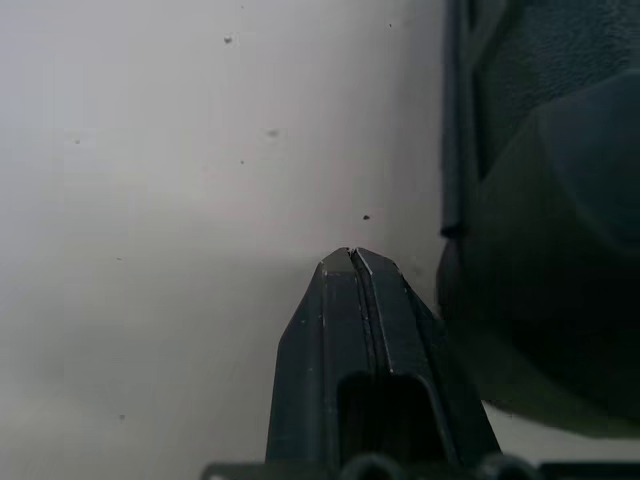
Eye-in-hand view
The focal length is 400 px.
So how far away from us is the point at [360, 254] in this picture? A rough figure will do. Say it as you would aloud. eight centimetres
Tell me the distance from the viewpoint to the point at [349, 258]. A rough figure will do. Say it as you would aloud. nine centimetres
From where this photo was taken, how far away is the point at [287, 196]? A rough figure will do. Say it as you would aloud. eleven centimetres
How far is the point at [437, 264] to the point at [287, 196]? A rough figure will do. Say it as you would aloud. four centimetres
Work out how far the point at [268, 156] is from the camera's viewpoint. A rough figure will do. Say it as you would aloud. twelve centimetres
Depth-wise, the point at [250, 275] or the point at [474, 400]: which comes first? the point at [474, 400]
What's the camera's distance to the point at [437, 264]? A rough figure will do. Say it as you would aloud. ten centimetres
